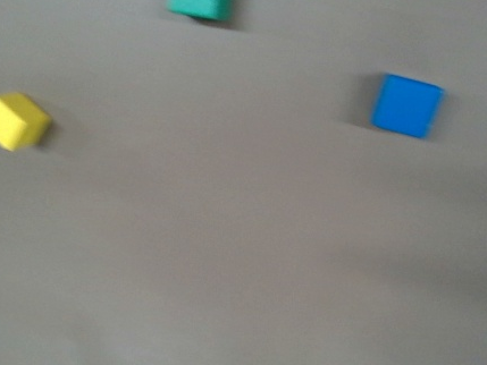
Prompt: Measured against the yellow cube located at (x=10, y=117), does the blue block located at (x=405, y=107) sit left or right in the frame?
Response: right

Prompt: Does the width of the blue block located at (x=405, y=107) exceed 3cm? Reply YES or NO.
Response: YES

